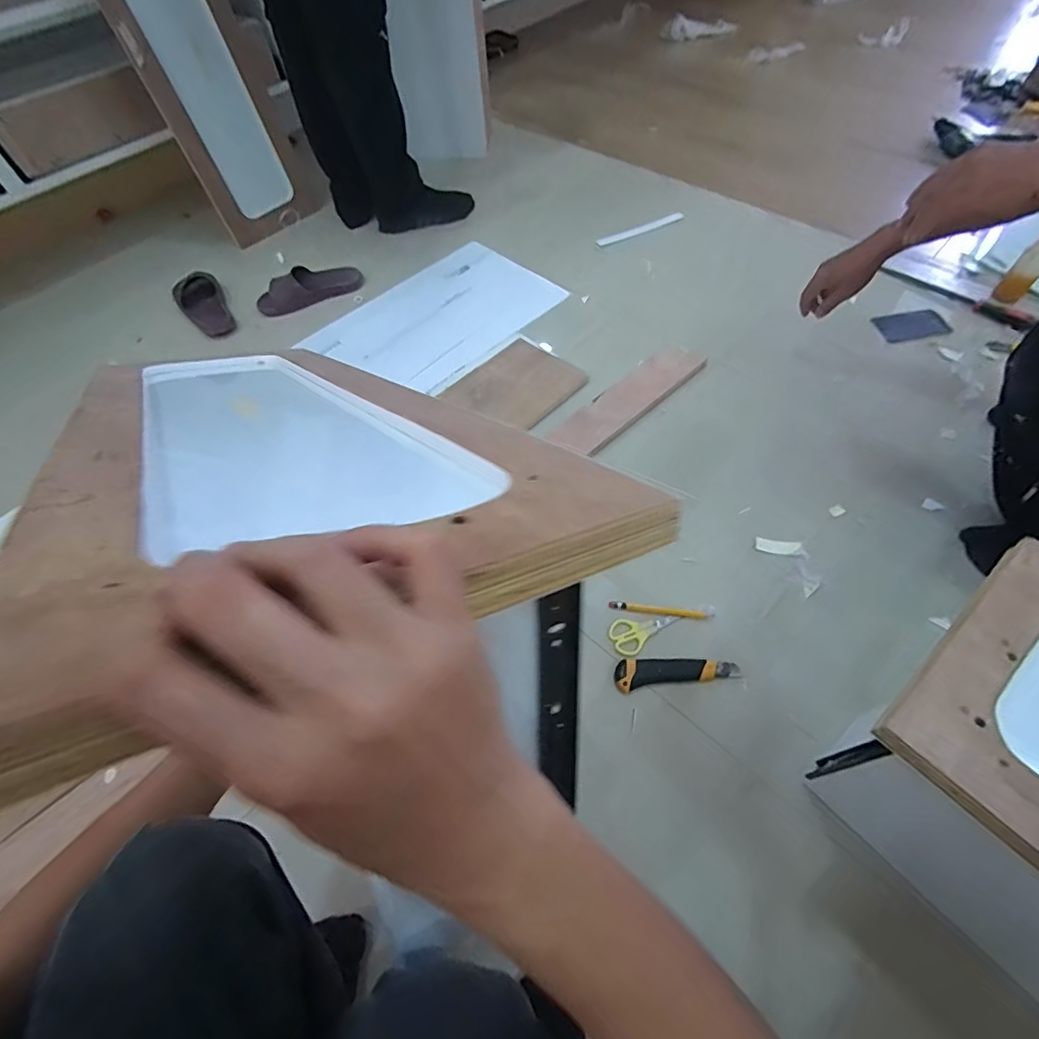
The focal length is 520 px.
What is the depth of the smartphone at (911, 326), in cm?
104.6
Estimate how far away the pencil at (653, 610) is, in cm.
75.1
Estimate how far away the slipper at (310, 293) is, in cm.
120.2
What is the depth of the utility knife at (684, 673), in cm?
69.8
